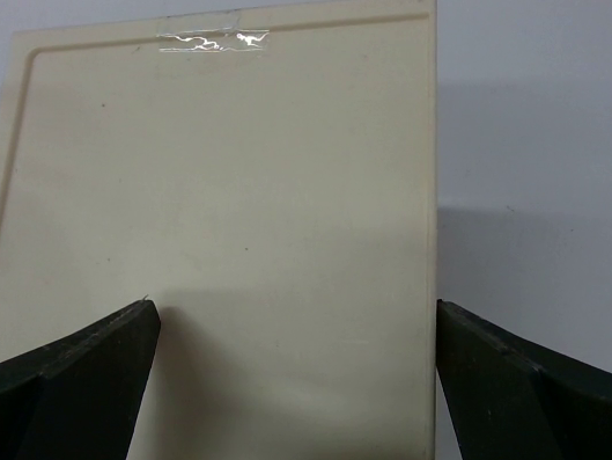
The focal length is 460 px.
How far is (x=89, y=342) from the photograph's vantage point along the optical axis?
10.1 cm

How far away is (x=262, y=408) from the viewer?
0.136 metres

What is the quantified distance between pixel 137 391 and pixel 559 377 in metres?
0.107

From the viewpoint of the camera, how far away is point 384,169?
0.145m

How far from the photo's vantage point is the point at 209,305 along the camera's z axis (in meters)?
0.146

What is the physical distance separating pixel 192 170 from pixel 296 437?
0.093 metres

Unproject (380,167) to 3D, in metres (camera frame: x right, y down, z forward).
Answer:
(0.023, -0.020, 0.146)

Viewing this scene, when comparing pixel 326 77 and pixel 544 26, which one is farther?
pixel 544 26

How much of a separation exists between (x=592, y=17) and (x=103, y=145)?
41.3 cm

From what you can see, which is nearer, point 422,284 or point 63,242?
point 422,284

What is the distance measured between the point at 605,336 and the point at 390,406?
11.13 inches

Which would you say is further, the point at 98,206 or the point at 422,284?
the point at 98,206

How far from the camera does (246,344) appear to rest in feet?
0.463

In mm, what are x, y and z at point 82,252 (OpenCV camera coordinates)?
(-79, 8, 158)

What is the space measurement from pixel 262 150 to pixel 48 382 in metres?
0.097

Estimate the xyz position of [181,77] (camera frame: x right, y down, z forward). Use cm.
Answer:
(-4.6, -5.6, 16.6)

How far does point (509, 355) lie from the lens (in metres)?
0.094

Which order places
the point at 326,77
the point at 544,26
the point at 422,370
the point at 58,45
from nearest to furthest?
1. the point at 422,370
2. the point at 326,77
3. the point at 58,45
4. the point at 544,26

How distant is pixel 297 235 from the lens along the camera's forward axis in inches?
5.75

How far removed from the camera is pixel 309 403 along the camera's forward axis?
0.134 meters

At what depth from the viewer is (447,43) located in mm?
410

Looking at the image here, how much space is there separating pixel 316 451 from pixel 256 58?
5.14 inches

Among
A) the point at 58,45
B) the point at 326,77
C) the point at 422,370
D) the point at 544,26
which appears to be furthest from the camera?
the point at 544,26
